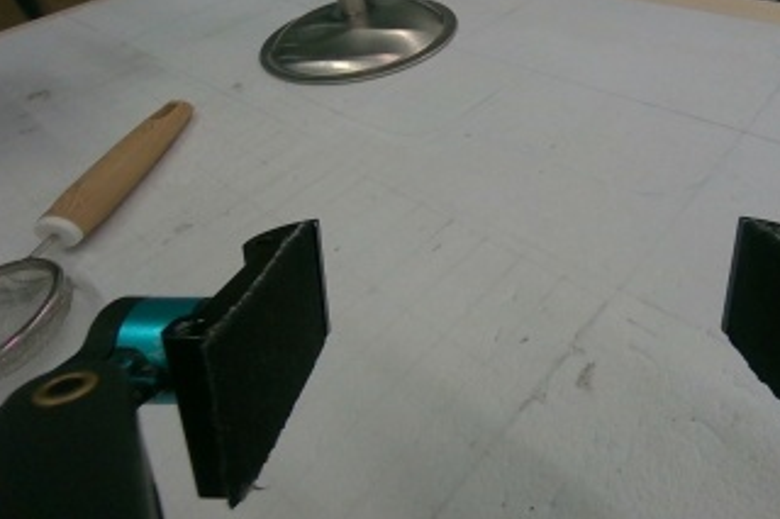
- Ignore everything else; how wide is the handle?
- around 0.9 inches
